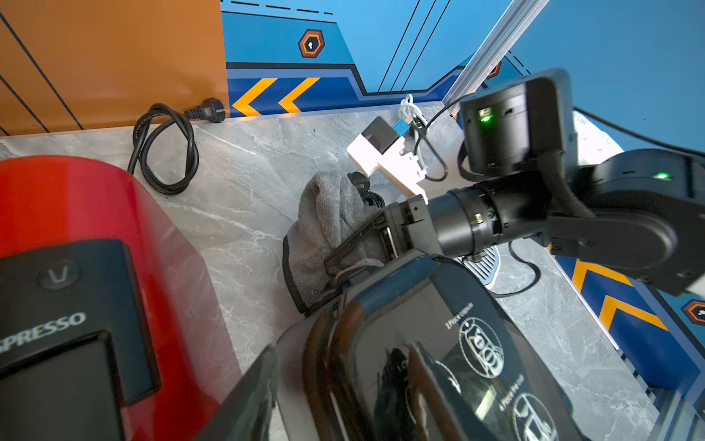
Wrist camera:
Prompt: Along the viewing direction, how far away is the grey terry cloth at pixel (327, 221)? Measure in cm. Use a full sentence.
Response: Looking through the camera, the grey terry cloth at pixel (327, 221) is about 23 cm away.

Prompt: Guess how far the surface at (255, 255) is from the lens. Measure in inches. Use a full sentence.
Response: The surface at (255, 255) appears at a camera distance of 13 in.

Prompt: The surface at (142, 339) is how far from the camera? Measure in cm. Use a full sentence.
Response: The distance between the lens and the surface at (142, 339) is 11 cm.

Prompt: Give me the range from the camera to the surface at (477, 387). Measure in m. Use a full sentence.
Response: Looking through the camera, the surface at (477, 387) is about 0.10 m away.

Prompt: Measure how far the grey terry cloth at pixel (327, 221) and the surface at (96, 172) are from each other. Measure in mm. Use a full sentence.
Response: The direct distance between the grey terry cloth at pixel (327, 221) and the surface at (96, 172) works out to 156 mm.

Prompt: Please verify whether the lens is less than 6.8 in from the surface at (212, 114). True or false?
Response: false

